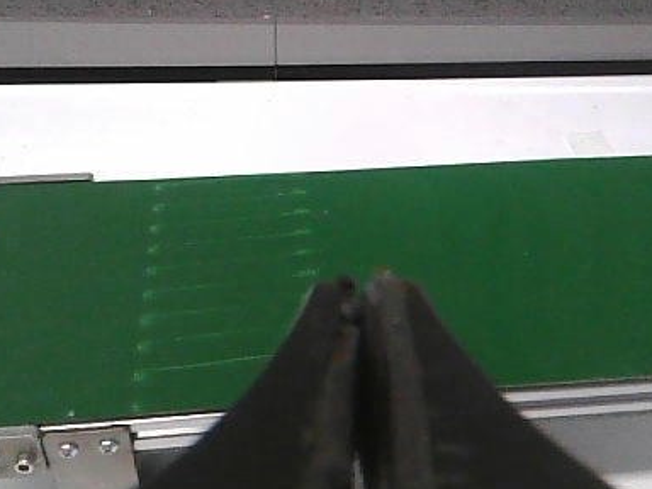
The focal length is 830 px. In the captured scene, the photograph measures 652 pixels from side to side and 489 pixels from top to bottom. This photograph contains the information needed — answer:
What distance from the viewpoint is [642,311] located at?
0.384 m

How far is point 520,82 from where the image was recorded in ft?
2.098

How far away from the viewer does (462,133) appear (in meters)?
0.592

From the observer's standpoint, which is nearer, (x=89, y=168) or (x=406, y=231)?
(x=406, y=231)

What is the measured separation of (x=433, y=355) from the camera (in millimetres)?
95

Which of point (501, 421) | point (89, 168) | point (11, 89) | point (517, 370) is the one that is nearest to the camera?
point (501, 421)

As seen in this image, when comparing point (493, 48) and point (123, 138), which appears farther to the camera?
point (493, 48)

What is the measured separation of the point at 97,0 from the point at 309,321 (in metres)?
0.536

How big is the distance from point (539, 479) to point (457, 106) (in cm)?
56.4

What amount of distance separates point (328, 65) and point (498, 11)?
13.7 cm

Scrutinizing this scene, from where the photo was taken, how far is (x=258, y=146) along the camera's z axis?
1.898 ft

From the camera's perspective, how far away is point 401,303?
0.109 meters

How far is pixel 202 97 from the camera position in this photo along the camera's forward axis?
2.030 feet

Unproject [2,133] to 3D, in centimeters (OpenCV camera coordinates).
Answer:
(-22.4, -7.8, 58.6)

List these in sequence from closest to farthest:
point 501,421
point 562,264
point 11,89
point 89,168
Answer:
point 501,421
point 562,264
point 89,168
point 11,89

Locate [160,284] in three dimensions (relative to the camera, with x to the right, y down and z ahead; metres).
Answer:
(-0.077, 0.018, 0.397)

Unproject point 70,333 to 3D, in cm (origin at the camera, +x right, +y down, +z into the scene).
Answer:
(-11.1, 3.8, 37.5)

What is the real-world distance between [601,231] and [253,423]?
37.1 cm

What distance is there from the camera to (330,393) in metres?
0.088

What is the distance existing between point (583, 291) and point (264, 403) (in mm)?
332

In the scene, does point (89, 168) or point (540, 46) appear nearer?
point (89, 168)

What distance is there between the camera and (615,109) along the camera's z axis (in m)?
0.615

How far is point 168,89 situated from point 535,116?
0.909 ft
